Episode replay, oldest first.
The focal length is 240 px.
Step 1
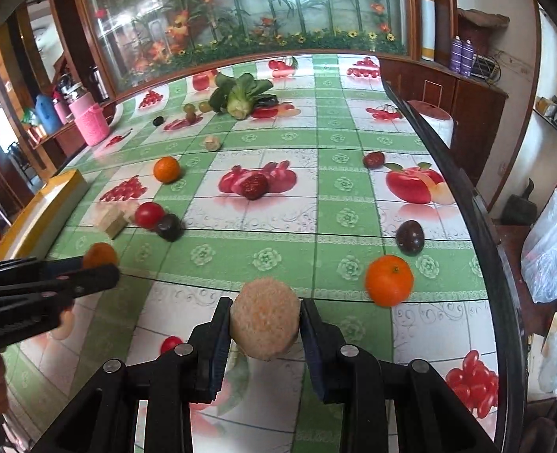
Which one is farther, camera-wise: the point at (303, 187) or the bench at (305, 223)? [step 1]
The point at (303, 187).
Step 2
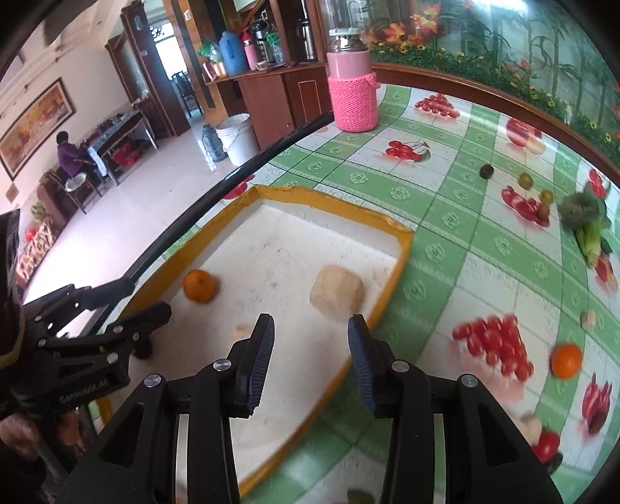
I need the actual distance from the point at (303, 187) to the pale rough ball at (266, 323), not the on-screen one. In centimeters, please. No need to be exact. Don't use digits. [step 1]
Seventeen centimetres.
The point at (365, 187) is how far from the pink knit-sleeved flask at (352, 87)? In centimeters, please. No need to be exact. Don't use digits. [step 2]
Eighteen centimetres.
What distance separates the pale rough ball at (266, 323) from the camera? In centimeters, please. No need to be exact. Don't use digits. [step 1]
Ten centimetres.
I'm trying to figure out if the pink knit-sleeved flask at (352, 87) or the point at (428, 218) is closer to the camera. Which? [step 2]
The point at (428, 218).
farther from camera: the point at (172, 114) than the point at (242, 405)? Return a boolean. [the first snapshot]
True
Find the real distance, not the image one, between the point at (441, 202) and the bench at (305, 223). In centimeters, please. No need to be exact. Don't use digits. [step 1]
Fifteen centimetres.
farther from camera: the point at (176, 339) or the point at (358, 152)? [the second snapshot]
The point at (358, 152).
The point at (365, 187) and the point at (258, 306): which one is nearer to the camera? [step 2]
The point at (258, 306).
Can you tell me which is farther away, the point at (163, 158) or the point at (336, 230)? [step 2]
The point at (163, 158).
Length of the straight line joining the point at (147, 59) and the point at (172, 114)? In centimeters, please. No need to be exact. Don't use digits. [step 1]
One hundred four centimetres.
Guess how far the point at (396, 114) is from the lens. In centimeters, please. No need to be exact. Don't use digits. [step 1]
Thirty-five centimetres.
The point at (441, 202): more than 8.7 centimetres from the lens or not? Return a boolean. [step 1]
True
